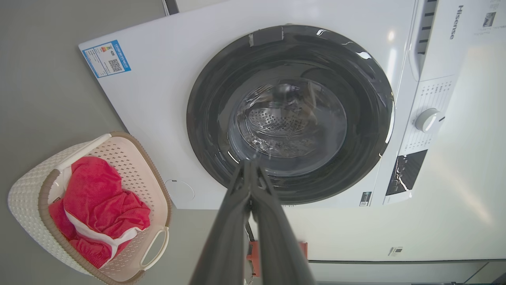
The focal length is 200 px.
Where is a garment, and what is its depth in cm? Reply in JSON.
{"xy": [101, 213], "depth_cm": 44.1}
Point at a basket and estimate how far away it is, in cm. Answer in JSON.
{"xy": [39, 187], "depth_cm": 28.1}
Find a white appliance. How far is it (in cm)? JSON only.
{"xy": [148, 59], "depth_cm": 45.5}
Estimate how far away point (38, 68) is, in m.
0.394
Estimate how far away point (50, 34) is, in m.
0.418
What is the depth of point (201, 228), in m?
1.047
